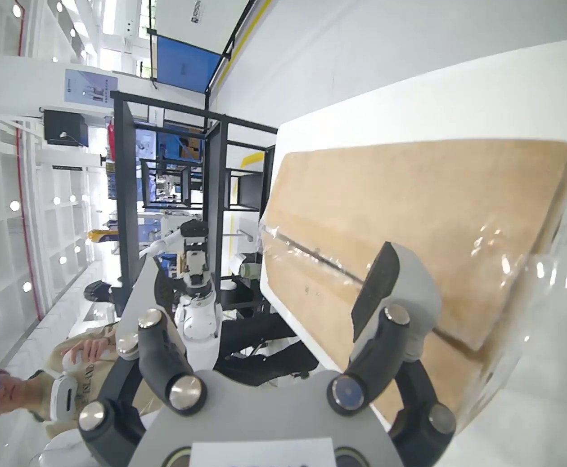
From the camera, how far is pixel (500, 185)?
0.127 meters

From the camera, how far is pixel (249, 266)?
1.136 meters

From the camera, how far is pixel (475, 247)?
0.132 meters

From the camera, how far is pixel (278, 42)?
1.930 meters

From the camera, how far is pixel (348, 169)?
0.237 meters

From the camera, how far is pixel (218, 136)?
0.874 meters

